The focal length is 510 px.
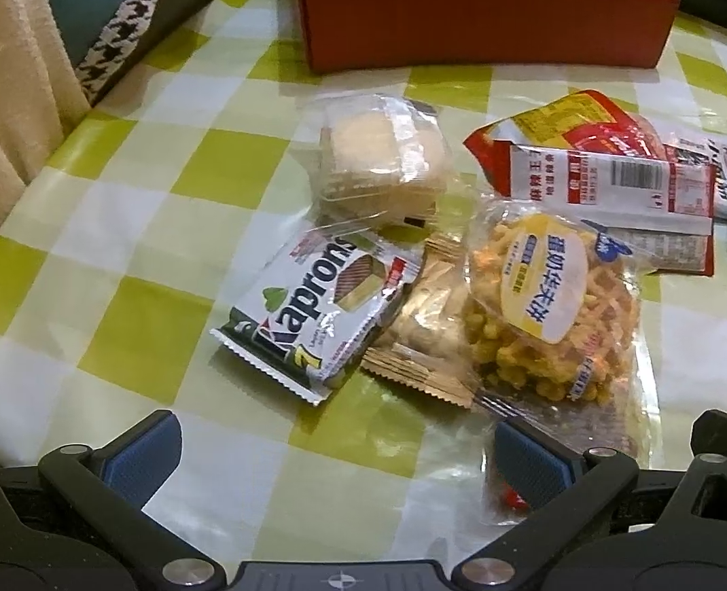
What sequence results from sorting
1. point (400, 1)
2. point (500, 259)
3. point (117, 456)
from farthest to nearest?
1. point (400, 1)
2. point (500, 259)
3. point (117, 456)

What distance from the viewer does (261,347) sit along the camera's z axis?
21.4 cm

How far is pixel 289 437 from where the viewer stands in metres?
0.21

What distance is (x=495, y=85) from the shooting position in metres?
0.32

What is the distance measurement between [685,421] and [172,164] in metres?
0.31

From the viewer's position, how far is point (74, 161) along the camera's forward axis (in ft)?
0.94

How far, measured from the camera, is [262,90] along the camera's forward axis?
32.0cm

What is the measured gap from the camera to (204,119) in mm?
305

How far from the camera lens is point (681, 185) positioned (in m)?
0.23

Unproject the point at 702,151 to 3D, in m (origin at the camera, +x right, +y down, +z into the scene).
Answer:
(0.217, -0.093, 0.263)

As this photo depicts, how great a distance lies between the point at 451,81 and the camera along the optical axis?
1.059 feet

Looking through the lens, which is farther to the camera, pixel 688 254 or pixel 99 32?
pixel 99 32

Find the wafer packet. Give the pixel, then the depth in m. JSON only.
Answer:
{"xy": [319, 314], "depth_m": 0.220}

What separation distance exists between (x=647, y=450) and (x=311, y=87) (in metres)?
0.29

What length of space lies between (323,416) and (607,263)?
0.461 feet

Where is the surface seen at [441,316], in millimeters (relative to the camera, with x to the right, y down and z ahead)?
(35, 9, 222)

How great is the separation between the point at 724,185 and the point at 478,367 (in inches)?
8.58
